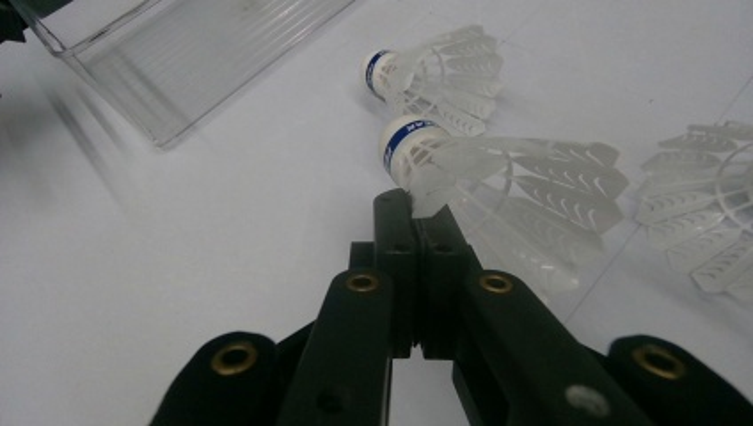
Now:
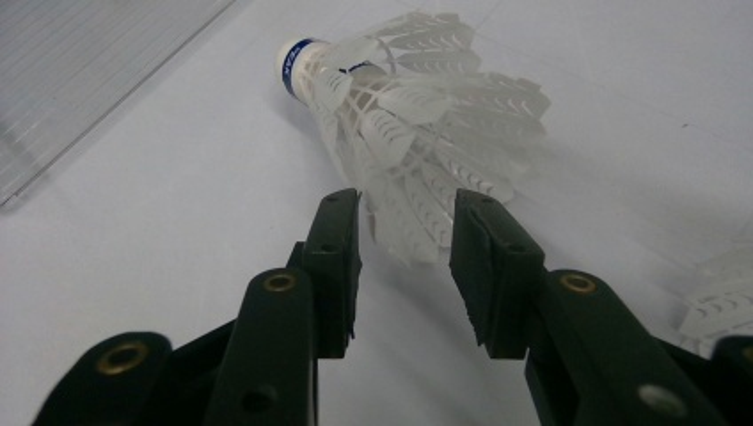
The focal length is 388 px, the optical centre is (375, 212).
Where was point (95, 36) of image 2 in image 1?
[227, 39]
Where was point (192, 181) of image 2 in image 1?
[301, 131]
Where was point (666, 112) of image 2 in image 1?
[637, 92]
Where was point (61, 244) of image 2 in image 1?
[207, 168]
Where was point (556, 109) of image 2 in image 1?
[560, 89]
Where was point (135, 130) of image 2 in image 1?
[259, 99]
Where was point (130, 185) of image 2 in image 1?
[256, 133]
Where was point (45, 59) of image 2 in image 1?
[191, 54]
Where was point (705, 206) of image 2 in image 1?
[659, 148]
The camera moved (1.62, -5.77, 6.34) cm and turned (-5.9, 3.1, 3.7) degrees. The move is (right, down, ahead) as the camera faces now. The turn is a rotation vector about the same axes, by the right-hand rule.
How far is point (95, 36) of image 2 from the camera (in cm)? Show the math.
Same point in image 1: (227, 39)
Lens distortion: small
Without the rotation = (227, 39) rotated by (5.9, -3.1, -3.7) degrees = (181, -5)
Disparity in x = 181 − 95 = 86 px
Pixels from centre = 181 − 375 = -194 px
Depth = (focal length × move right − pixels from centre × move ahead) / disparity = (388 × 1.62 − (-194) × 6.34) / 86 = (628.56 − (-1229.96)) / 86 = 1858.52 / 86 = 21.6 cm
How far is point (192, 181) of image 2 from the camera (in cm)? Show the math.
Same point in image 1: (301, 131)
Lens distortion: small
Without the rotation = (301, 131) rotated by (5.9, -3.1, -3.7) degrees = (270, 93)
Disparity in y = 93 − 181 = -88 px
Pixels from centre = 93 − 212 = -119 px
Depth = (focal length × move down − pixels from centre × move ahead) / disparity = (388 × (-5.77) − (-119) × 6.34) / (-88) = (-2238.76 − (-754.46)) / (-88) = -1484.3 / (-88) = 16.9 cm
